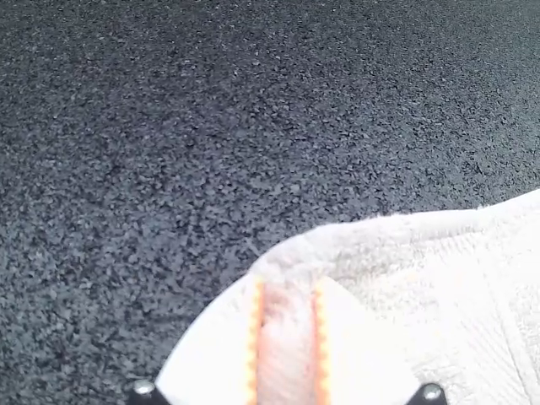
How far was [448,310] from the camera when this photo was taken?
0.119 m

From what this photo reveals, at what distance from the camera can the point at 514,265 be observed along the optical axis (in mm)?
133

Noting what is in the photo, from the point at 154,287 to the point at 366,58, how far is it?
0.127 meters

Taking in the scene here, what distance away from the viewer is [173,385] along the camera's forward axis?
0.085 m

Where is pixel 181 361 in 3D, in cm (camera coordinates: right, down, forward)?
(-2.4, 3.2, 9.2)

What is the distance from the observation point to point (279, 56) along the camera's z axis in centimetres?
16.9

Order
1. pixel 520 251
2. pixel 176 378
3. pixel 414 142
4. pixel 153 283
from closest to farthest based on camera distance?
pixel 176 378 → pixel 153 283 → pixel 520 251 → pixel 414 142

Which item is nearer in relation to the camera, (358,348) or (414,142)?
(358,348)

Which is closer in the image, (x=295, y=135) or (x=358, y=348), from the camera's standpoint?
(x=358, y=348)

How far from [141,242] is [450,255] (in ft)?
0.286

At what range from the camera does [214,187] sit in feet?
0.426

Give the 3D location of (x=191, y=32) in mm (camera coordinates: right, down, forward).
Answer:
(-40, -69, 165)

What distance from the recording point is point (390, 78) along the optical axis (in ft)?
0.584

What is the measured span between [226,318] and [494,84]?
17.3cm

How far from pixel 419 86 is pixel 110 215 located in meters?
0.131

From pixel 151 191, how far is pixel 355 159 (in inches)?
2.57

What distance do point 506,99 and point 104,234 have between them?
0.184 meters

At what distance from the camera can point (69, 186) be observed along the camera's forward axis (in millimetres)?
118

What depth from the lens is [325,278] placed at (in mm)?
116

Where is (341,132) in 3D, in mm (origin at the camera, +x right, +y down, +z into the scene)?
(16, -26, 154)

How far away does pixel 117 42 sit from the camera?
153mm

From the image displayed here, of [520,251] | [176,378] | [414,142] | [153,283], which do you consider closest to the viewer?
[176,378]

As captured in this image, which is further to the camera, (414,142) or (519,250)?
(414,142)
